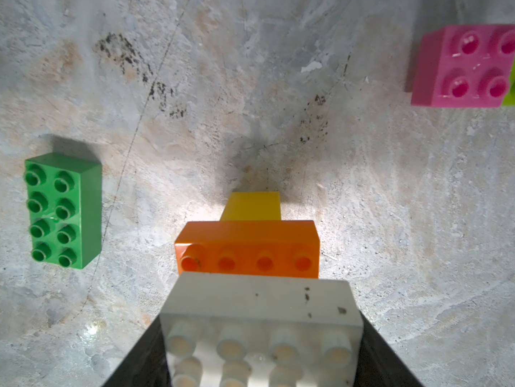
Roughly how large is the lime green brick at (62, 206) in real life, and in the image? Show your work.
Actual size ≈ 6.5 cm
Edges: (62, 155), (62, 266)
Size in pixels = 266 - 155 = 111 px
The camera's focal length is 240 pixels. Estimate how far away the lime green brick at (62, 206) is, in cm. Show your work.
Distance from the camera = focal length * actual size / size in pixels = 240 * 6.5 / 111 = 14.1 cm
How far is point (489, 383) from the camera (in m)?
0.207
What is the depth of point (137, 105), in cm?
14.4
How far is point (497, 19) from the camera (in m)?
0.126
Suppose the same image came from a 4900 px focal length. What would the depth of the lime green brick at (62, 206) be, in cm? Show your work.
Distance from the camera = focal length * actual size / size in pixels = 4900 * 6.5 / 111 = 286.9 cm
